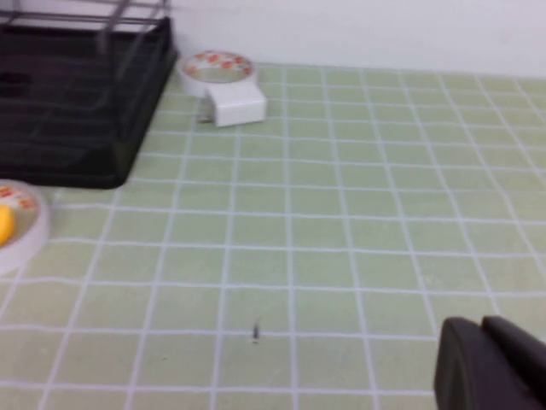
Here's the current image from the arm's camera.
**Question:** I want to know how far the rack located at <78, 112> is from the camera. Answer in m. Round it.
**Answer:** Roughly 0.47 m.

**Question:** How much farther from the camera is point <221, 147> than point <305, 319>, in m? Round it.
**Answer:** Roughly 0.15 m.

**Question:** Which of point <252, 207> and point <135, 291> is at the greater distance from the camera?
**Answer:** Point <252, 207>.

